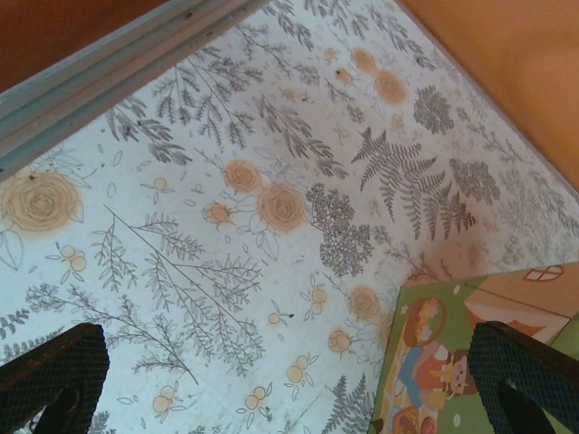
Which lies at the greater depth: pixel (465,94) or pixel (275,404)? Answer in JSON.
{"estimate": "pixel (465,94)"}
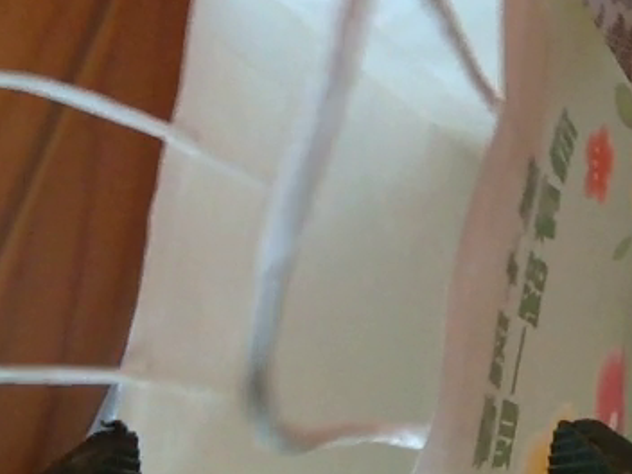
Which lies at the greater depth: pixel (70,254) or pixel (201,282)? Answer in JSON.
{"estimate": "pixel (70,254)"}
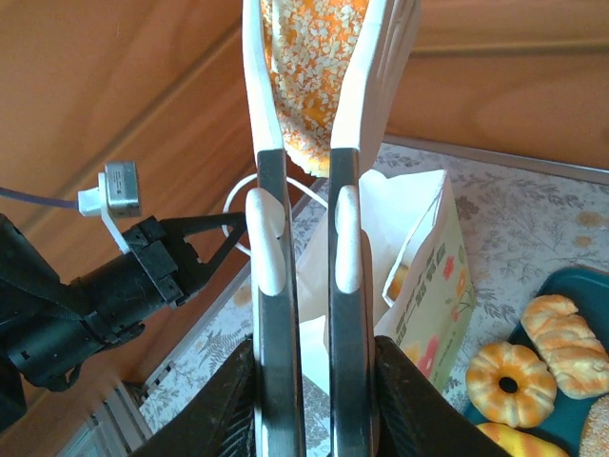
Which lies at the greater depth: pixel (436,134) or pixel (413,420)? Answer in JSON.
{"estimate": "pixel (436,134)"}
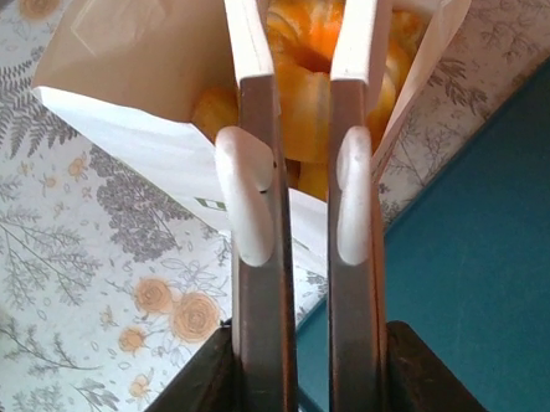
Which lies at the greater depth: pixel (18,15) or pixel (80,266)? Answer in JSON.
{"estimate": "pixel (18,15)"}
